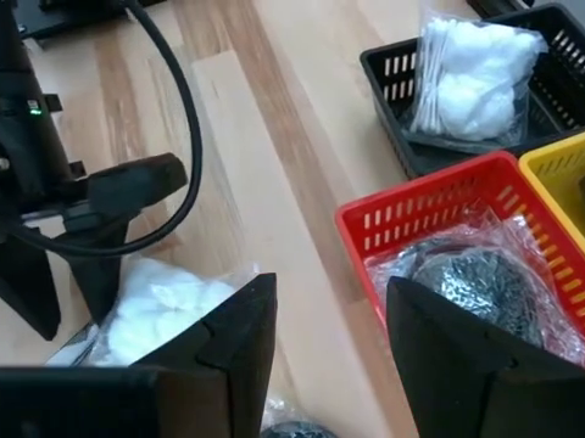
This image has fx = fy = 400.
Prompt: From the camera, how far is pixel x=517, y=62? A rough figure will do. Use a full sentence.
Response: Pixel x=517, y=62 appears at a camera distance of 268 millimetres.

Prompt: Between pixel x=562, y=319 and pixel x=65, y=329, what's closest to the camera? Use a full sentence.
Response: For pixel x=562, y=319 versus pixel x=65, y=329, closer to the camera is pixel x=562, y=319.

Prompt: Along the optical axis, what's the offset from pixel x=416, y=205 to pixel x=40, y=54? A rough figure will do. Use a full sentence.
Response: The difference in camera distance, pixel x=40, y=54 minus pixel x=416, y=205, is 161 millimetres.

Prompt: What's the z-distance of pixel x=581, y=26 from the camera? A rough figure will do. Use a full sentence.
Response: The distance between the lens and pixel x=581, y=26 is 276 millimetres.

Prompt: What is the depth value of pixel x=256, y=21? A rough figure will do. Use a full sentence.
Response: From where the picture was taken, pixel x=256, y=21 is about 393 millimetres away.

